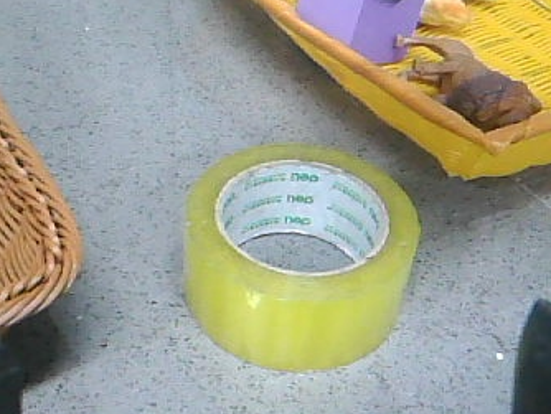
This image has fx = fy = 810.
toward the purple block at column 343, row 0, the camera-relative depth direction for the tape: farther
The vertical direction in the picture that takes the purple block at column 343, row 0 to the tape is down.
